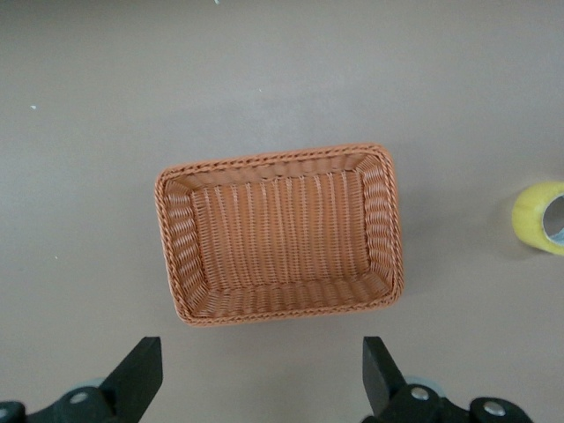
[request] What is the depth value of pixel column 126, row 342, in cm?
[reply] I'd say 58.2 centimetres.
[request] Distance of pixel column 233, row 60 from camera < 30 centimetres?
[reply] no
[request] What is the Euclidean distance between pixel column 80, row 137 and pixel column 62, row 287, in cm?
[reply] It's about 25.5 centimetres.
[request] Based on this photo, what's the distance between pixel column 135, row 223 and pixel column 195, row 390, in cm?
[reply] About 30.8 centimetres.
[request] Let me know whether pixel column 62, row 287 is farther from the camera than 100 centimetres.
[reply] no
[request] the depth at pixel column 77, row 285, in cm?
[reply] The depth is 57.1 centimetres.
